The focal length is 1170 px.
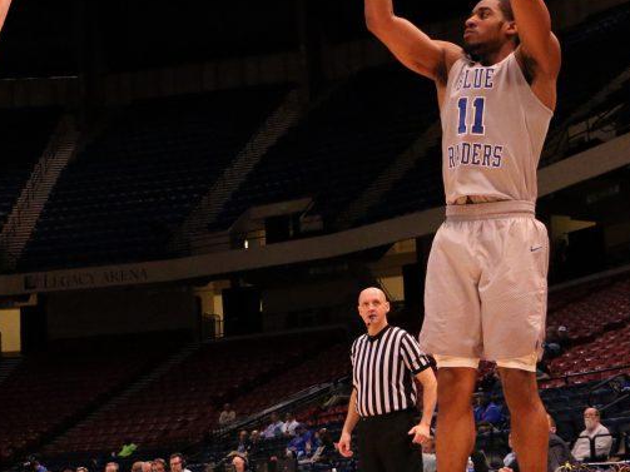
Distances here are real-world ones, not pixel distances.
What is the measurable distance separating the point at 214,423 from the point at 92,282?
20.3 feet

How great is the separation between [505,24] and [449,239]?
84 cm

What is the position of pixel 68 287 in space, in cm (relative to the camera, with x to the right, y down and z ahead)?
(-635, 132, 3020)

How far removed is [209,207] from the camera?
31226 mm

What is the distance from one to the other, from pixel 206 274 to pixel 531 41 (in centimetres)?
2592

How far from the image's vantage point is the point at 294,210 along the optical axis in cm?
2945

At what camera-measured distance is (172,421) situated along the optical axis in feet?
89.7

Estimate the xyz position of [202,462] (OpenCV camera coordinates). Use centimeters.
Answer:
(-223, 450, 2320)

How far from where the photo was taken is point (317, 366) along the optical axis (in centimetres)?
2746

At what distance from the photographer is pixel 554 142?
948 inches

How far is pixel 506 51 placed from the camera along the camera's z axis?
172 inches

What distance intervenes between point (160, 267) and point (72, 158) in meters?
6.03

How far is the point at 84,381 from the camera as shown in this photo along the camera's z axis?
31553 mm

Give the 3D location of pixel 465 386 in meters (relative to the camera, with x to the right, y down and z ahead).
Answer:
(0.53, 0.53, 4.10)

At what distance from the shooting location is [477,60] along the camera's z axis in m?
4.37

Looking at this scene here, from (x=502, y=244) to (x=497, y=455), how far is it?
9046 millimetres

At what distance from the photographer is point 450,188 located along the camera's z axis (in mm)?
4252

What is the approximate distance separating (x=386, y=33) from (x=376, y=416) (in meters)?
3.84
